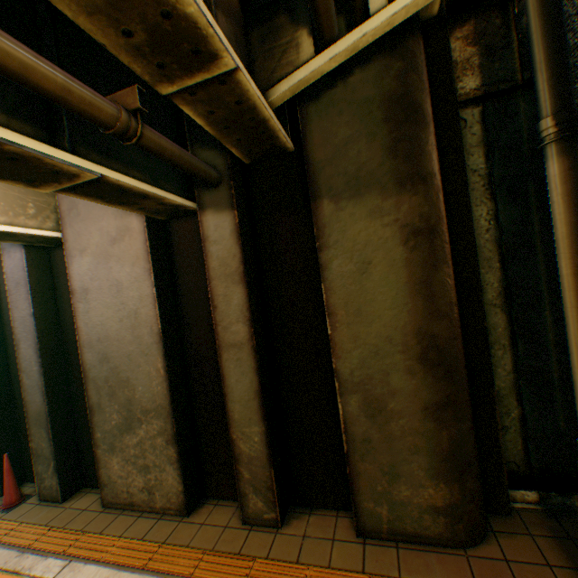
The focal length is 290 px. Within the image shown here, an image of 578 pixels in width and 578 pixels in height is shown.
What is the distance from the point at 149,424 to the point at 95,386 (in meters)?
1.06

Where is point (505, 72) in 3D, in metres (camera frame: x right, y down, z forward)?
(2.52, -2.52, 3.36)

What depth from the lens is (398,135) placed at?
2.96 metres

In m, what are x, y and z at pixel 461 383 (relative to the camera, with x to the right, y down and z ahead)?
(1.82, 0.99, 3.04)

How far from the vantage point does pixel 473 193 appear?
3.56 meters

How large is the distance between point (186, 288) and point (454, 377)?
11.6 feet

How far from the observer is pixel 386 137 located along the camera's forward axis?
300cm

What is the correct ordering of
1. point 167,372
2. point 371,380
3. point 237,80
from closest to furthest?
1. point 237,80
2. point 371,380
3. point 167,372

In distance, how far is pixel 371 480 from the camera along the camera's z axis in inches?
127

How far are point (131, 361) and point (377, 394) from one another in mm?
3340

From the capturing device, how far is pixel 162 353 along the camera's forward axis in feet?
13.0

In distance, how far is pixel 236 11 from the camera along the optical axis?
8.79ft

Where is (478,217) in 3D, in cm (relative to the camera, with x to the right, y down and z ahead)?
(233, -88, 356)

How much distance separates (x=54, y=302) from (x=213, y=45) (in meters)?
4.93

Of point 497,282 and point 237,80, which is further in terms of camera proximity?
point 497,282

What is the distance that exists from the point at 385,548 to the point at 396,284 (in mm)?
2847

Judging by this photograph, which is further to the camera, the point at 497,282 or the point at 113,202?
the point at 497,282

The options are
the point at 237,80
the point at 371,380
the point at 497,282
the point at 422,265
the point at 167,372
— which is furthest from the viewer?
the point at 167,372

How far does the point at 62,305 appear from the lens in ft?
16.1

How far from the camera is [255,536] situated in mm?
3496

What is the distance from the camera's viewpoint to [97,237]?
416 centimetres

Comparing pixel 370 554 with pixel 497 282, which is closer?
pixel 370 554

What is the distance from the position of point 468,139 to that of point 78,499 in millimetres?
7723
